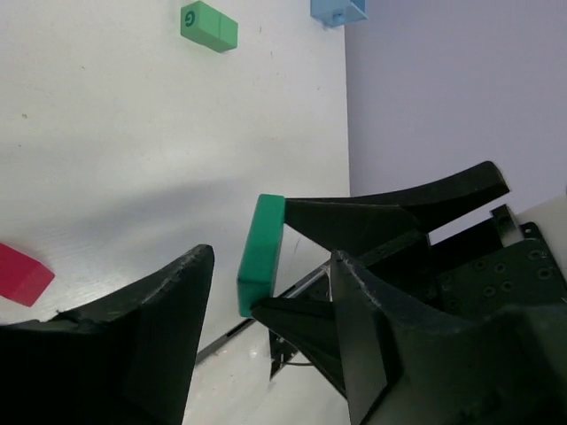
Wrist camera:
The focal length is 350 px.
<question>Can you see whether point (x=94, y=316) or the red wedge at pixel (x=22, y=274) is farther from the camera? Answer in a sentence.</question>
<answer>Ranking point (x=94, y=316) and the red wedge at pixel (x=22, y=274) by depth, the farther comes out as the red wedge at pixel (x=22, y=274).</answer>
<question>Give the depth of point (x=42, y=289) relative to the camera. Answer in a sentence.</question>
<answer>From where the picture was taken, point (x=42, y=289) is about 10.8 in away.</answer>
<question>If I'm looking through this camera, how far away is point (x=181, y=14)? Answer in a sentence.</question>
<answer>The distance from the camera to point (x=181, y=14) comes out to 14.6 in.</answer>
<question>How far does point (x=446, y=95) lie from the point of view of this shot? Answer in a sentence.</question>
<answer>Point (x=446, y=95) appears at a camera distance of 26.2 in.</answer>
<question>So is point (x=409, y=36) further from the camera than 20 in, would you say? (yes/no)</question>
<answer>Yes</answer>
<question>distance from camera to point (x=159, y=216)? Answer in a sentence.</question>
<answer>The distance from the camera to point (x=159, y=216) comes out to 14.4 in.</answer>
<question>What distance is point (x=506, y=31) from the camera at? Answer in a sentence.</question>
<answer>The estimated depth of point (x=506, y=31) from the camera is 23.4 in.</answer>
